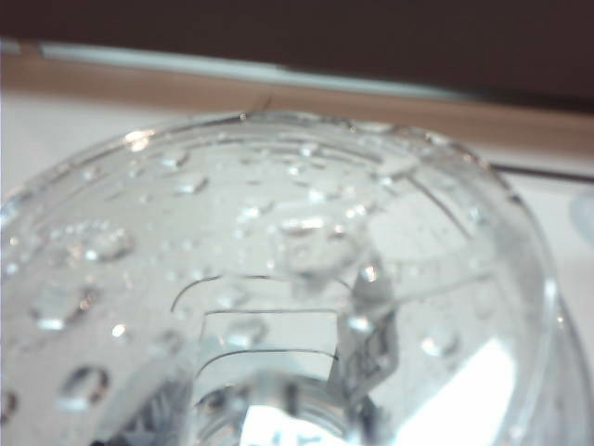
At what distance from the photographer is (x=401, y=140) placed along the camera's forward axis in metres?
0.40

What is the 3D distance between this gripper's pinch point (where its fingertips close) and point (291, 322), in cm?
13.7

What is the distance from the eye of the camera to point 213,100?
17.57 inches

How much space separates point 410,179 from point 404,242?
7.9 centimetres

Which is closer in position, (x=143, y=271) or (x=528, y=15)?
(x=143, y=271)

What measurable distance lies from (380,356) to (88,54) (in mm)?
505

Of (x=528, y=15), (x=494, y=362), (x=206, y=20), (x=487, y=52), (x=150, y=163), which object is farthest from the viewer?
(x=206, y=20)

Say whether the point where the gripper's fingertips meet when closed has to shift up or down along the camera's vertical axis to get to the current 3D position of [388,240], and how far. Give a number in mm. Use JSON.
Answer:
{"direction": "up", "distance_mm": 27}

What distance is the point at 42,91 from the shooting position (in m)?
0.45

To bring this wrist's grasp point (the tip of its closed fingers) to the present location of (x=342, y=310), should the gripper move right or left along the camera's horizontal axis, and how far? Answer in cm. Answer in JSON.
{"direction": "right", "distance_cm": 3.0}

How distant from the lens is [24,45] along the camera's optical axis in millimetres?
521

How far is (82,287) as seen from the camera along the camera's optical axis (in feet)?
0.79

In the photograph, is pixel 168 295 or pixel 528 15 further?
pixel 528 15

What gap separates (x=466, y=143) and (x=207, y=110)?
0.26 metres

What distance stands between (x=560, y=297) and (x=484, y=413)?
96 mm

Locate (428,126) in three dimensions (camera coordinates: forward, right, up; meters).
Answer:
(0.419, 0.123, 0.097)

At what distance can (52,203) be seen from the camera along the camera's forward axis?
30.6 cm

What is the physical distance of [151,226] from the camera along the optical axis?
28.8 cm

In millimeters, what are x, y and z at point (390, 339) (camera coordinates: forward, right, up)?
(224, 45, -61)

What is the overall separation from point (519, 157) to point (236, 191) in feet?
0.83

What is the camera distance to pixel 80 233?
0.913 feet

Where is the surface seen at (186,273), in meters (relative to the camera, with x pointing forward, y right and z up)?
(0.256, -0.072, -0.030)

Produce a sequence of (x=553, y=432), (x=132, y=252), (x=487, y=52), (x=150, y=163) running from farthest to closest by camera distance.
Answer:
(x=487, y=52) → (x=150, y=163) → (x=132, y=252) → (x=553, y=432)

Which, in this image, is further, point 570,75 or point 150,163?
point 570,75

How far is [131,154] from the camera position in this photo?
1.182 feet

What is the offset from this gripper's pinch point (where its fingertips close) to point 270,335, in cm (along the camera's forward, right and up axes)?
(12.8, -0.9, -2.1)

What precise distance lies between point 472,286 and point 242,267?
141 millimetres
